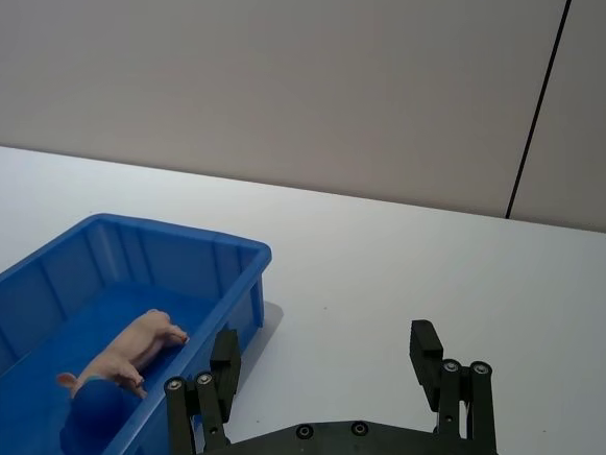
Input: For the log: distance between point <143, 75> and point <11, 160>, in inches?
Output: 11.1
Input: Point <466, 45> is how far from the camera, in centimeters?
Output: 41.9
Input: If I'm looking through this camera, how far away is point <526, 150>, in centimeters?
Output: 45.2
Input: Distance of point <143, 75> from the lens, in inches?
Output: 22.4
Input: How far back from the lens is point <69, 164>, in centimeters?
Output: 64.9
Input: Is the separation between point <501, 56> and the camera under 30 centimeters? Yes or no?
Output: no
